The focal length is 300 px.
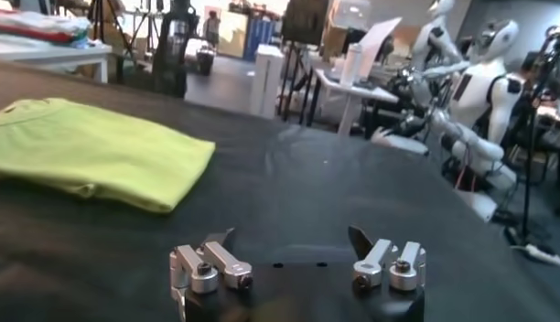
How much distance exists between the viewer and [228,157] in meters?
0.504

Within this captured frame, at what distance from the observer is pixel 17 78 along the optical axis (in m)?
0.653

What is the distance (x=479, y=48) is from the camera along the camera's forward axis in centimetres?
172.8

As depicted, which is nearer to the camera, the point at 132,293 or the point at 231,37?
the point at 132,293

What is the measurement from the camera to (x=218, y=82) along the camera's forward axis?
4.808m

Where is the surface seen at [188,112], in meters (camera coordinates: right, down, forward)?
(-0.204, -0.107, 0.673)

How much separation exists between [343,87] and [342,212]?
1.119 m

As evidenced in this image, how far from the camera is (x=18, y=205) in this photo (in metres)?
0.305

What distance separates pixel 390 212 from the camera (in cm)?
44.7

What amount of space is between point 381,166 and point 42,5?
3166mm

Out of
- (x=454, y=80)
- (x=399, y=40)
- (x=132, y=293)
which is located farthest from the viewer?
(x=399, y=40)

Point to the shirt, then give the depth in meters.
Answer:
(85, 149), 0.376 meters

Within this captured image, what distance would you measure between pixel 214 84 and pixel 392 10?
5.089 meters

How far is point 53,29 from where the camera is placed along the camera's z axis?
105.1 centimetres

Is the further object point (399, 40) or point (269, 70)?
point (399, 40)

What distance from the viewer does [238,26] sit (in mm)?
7651

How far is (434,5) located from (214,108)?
2.704 m

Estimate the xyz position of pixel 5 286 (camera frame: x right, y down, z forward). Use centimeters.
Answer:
(-20.8, 9.5, 22.5)
